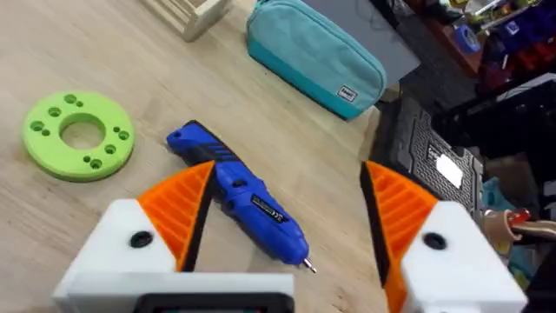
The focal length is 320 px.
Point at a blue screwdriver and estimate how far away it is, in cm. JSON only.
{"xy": [239, 196], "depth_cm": 34.1}
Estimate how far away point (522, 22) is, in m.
3.086
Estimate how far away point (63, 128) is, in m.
0.304
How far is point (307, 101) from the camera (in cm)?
50.7
